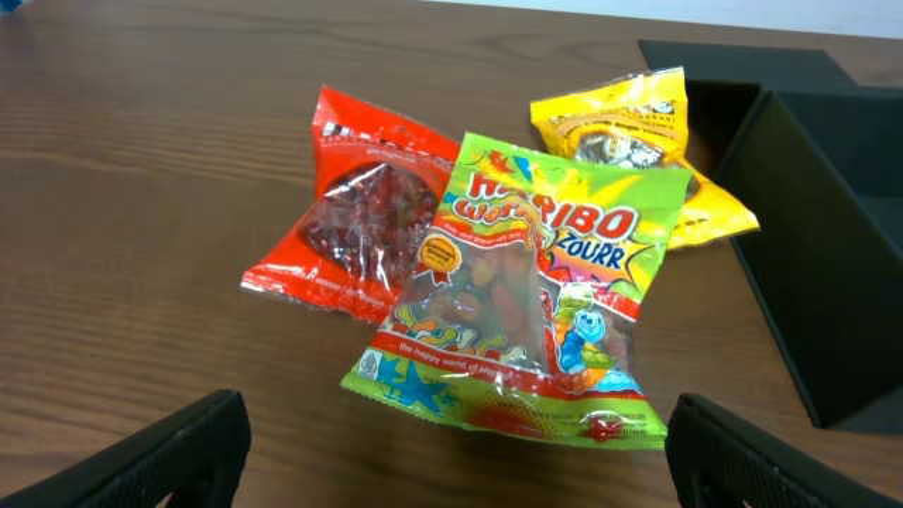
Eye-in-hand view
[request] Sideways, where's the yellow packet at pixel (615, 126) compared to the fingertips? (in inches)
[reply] Approximately 4.4in to the right.
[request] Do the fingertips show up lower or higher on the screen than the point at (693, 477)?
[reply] In the photo, the fingertips appear higher than the point at (693, 477).
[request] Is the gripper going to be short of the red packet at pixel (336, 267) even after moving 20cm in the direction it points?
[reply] nope
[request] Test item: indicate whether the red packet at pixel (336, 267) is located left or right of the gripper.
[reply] Looks like left.
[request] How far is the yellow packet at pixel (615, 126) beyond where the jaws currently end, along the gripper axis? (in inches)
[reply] The yellow packet at pixel (615, 126): 10.0in.
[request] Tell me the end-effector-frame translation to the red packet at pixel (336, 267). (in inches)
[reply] You'd move 2.3in to the left, 1.4in down and 5.3in forward.
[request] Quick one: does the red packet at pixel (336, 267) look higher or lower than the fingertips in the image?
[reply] The red packet at pixel (336, 267) is higher in the image.
